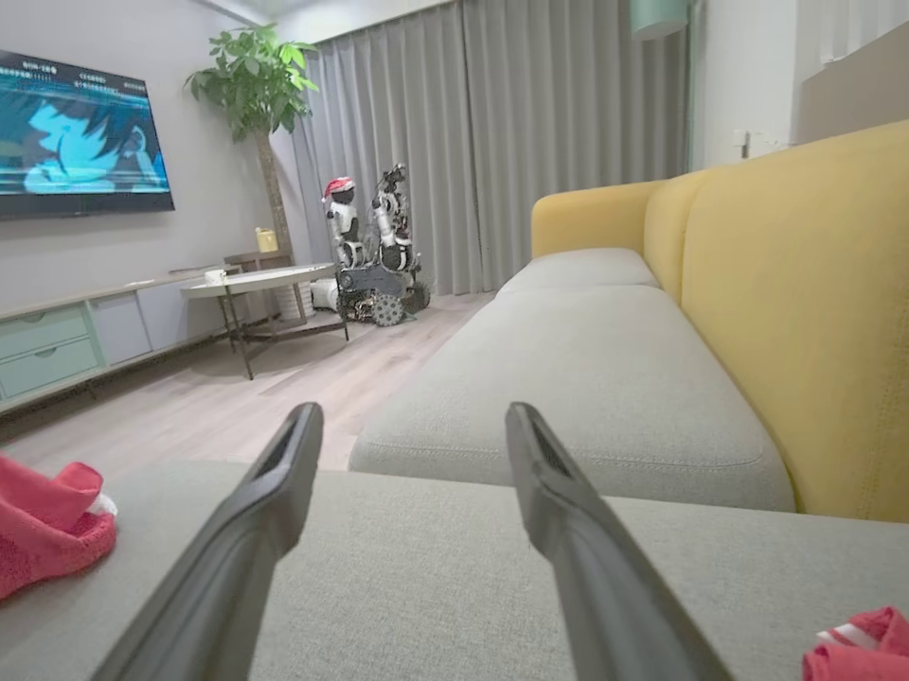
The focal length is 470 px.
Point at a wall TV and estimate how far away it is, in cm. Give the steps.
Location: (21, 122)
Edge pixels: (16, 53), (26, 219)
Span in pixels = sqrt((26 - 16)^2 + (219 - 53)^2) = 166 px
True span: about 72.5 cm
Depth = focal length * true span / span in pixels = 470 * 72.5 / 166 = 205.3 cm
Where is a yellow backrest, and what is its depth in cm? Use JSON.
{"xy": [845, 312], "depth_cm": 44.5}
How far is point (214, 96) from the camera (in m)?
3.021
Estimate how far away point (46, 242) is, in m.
2.153
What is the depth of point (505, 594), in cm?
31.2
